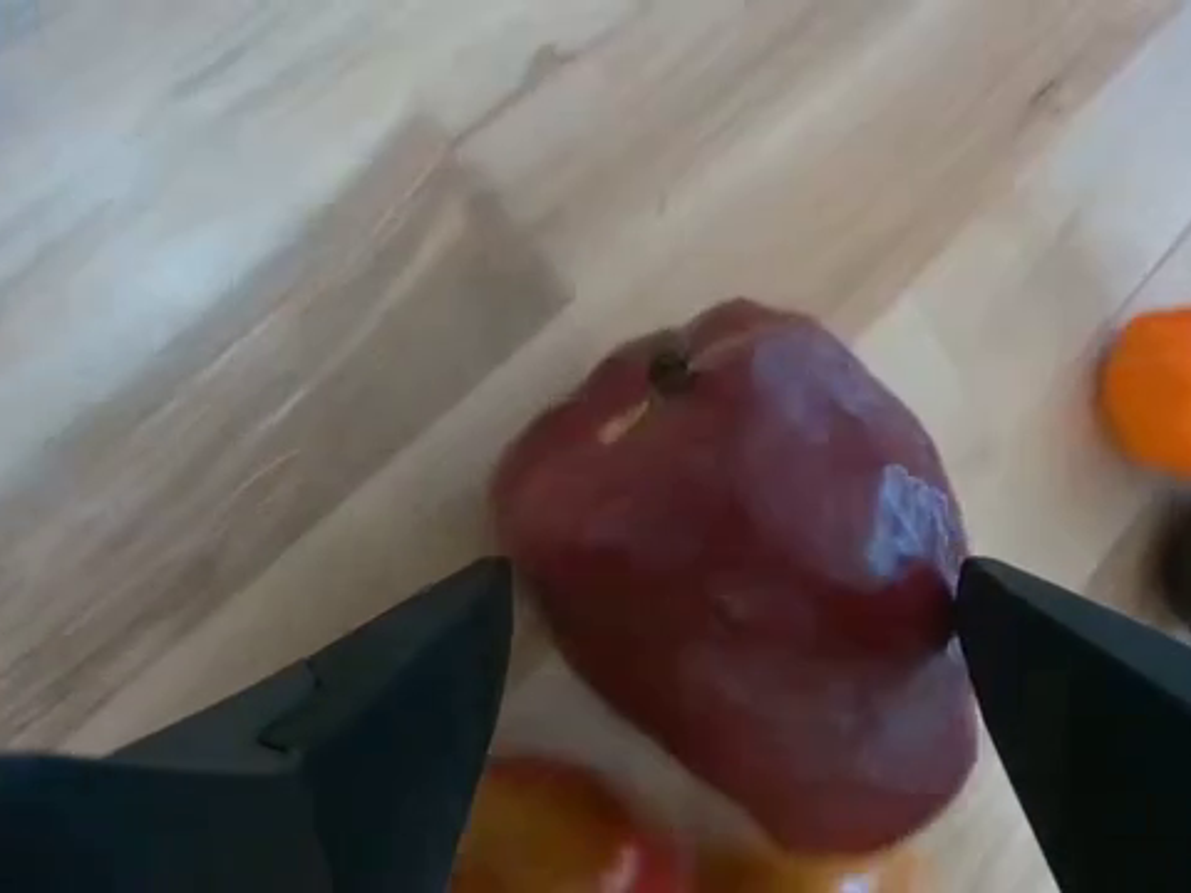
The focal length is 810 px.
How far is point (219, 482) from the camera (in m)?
0.125
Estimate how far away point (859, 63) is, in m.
0.169
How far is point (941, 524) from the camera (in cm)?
11.2
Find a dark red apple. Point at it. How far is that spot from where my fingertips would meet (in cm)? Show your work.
Where the fingertips would meet: at (749, 595), depth ≈ 11.0 cm
Dark red apple: at (745, 571), depth ≈ 10.0 cm
Ahead = object depth − fingertip depth = 10.0 − 11.0 = -1.0 cm
Right of the fingertips ≈ -0.1 cm
Down from the fingertips ≈ -0.5 cm
Straight-line distance = √(ahead² + right² + down²) = √((-1.0)² + (-0.1)² + (-0.5)²) = 1.1 cm
